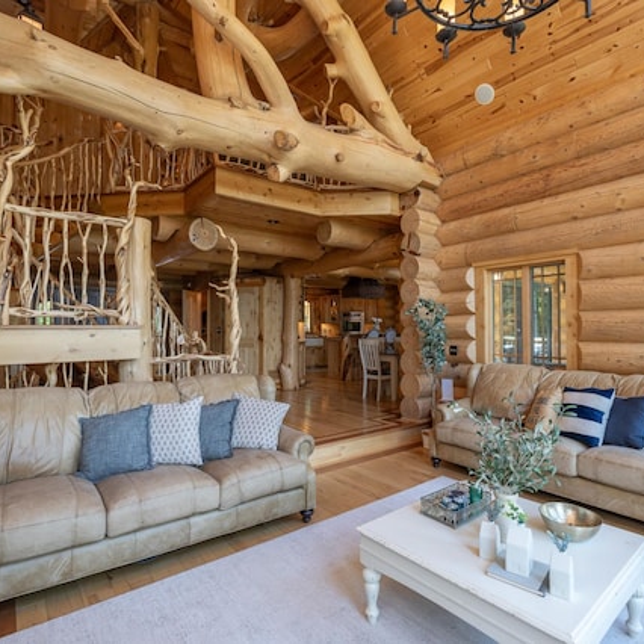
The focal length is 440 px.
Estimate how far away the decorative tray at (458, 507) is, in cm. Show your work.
Edge pixels: (427, 517), (487, 493)
True size: about 33.8 cm
Size in the image = sqrt((487 - 427)^2 + (517 - 493)^2) = 65 px
Depth = focal length * true size / size in the image = 440 * 33.8 / 65 = 228.8 cm
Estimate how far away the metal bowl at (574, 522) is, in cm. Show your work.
Edge pixels: (538, 509), (599, 529)
True size: about 29.9 cm
Size in the image = sqrt((599 - 538)^2 + (529 - 509)^2) = 64 px
Depth = focal length * true size / size in the image = 440 * 29.9 / 64 = 205.6 cm
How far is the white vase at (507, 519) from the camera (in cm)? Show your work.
Edge pixels: (507, 494), (504, 543)
True size: about 21.9 cm
Size in the image = sqrt((507 - 504)^2 + (543 - 494)^2) = 49 px
Depth = focal length * true size / size in the image = 440 * 21.9 / 49 = 196.7 cm
